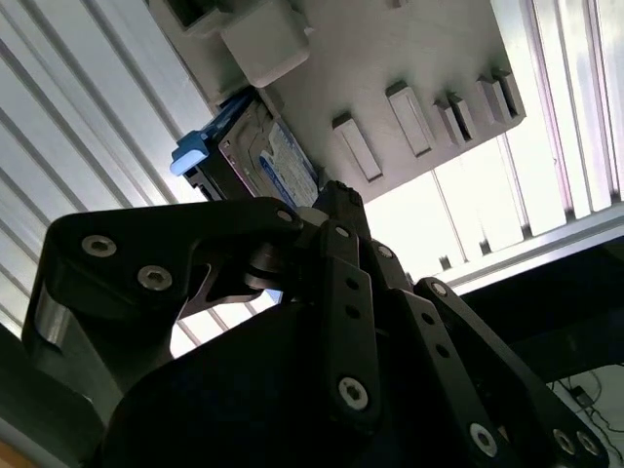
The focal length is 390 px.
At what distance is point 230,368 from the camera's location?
0.230 feet

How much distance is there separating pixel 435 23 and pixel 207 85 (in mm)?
173

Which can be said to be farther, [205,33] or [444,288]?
[205,33]

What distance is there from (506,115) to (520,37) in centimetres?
5.9

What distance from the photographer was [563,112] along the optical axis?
0.31 meters

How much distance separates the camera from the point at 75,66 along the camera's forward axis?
29.3cm

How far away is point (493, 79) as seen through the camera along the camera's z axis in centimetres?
28.1

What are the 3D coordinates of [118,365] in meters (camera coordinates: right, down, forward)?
(-0.037, 0.026, 0.074)

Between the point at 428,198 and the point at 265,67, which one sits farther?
the point at 428,198

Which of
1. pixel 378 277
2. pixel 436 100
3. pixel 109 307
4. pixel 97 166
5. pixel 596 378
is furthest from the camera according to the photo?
pixel 596 378

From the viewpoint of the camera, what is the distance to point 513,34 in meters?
0.28

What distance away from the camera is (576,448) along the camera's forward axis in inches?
3.05

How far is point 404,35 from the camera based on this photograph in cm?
27.4

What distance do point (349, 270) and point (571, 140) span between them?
312 mm

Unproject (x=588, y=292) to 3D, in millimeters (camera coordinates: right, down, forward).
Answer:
(763, 166, 1050)

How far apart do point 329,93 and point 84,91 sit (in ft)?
0.63

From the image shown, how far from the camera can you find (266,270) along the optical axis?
0.11m

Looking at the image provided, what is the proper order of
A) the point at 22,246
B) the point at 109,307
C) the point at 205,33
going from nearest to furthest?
1. the point at 109,307
2. the point at 205,33
3. the point at 22,246

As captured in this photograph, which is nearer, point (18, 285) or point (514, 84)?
point (514, 84)

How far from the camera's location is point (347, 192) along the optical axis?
16.0 cm

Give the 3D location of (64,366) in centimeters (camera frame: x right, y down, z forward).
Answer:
(-5.2, 2.9, 8.1)

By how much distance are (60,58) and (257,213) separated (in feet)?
0.93

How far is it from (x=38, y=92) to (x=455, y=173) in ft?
1.14
